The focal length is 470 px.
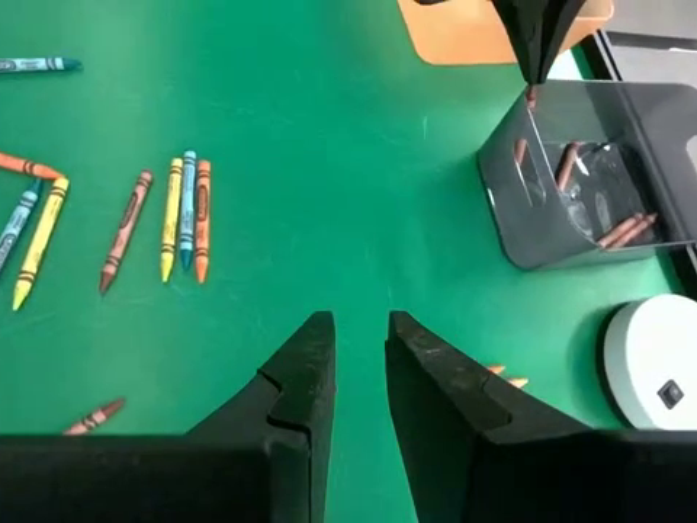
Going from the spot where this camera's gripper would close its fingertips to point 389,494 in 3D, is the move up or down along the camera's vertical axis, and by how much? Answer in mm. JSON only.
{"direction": "down", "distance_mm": 136}

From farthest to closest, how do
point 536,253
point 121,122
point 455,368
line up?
point 536,253, point 121,122, point 455,368

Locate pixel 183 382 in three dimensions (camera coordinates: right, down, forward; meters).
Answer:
(-0.105, 0.077, 0.296)

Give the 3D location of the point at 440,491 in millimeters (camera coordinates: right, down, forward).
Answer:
(15, 37, 76)

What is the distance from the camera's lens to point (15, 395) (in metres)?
0.265

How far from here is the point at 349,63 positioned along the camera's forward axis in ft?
1.380

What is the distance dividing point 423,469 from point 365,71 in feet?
1.302

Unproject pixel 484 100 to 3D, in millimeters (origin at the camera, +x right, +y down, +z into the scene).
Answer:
(129, -153, 455)

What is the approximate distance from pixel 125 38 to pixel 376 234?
25.3 cm

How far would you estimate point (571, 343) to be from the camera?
15.60 inches

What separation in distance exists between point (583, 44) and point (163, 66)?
0.442 m

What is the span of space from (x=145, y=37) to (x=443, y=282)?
30.9cm

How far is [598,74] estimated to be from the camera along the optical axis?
1.682ft

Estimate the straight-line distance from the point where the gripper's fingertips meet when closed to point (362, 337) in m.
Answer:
0.236

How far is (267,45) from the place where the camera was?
40.1cm

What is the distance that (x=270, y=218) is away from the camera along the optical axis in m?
0.351

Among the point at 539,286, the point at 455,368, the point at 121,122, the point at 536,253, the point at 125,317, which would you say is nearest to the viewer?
the point at 455,368

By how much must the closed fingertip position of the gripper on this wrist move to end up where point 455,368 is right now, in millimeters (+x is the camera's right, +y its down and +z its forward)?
(13, 0, -31)

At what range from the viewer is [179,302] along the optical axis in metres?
0.311

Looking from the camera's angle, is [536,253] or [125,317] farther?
[536,253]

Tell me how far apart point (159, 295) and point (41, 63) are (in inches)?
7.63

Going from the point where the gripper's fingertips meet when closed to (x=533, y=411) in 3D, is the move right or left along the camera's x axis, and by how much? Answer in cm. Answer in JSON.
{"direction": "right", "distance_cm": 2.0}

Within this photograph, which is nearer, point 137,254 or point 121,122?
point 137,254

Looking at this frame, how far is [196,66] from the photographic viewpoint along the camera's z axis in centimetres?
37.3

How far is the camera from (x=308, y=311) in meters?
0.337

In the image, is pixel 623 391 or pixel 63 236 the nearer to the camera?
pixel 63 236

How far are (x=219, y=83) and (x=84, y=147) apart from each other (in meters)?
0.116
